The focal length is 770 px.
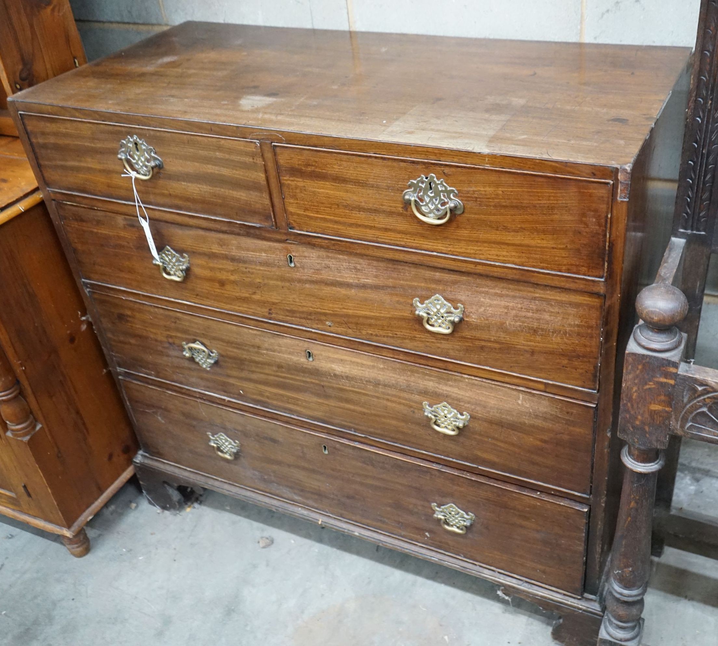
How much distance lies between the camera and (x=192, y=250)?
140cm

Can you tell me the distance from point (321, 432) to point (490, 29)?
859 millimetres

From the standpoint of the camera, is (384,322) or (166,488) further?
(166,488)

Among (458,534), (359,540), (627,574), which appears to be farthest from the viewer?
(359,540)

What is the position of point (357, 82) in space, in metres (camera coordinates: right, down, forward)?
(0.00, -0.41, 1.30)

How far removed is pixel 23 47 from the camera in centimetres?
152

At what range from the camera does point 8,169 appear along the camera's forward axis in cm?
158

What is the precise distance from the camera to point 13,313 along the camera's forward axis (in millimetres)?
1544

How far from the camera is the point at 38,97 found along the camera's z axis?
53.5 inches

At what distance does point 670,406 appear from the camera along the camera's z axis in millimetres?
986

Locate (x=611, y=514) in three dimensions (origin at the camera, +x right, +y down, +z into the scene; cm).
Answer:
(46, 35, 141)

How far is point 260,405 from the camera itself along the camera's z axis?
159 cm

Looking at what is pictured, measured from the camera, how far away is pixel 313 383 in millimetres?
1471

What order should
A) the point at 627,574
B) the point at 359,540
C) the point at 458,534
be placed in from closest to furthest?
the point at 627,574 < the point at 458,534 < the point at 359,540

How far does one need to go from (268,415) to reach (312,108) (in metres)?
0.67

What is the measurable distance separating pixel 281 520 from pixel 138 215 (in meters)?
0.89

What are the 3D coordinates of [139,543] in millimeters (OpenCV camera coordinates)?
(-542, 545, 1903)

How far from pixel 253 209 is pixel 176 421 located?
0.68m

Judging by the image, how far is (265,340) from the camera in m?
1.46

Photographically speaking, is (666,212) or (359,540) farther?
(359,540)

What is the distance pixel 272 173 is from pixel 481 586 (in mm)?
1050

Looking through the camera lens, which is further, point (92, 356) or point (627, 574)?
point (92, 356)

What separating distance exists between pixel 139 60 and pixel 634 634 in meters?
1.39
